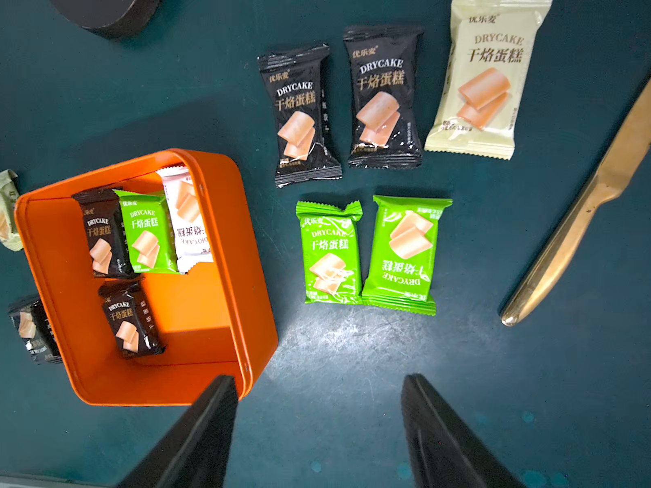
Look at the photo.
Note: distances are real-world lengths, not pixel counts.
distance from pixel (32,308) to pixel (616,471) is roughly 577 mm
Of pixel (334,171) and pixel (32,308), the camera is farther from pixel (32,308).
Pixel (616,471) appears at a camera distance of 224 mm.
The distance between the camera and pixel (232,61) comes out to 218 mm.
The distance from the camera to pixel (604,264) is 199 mm.
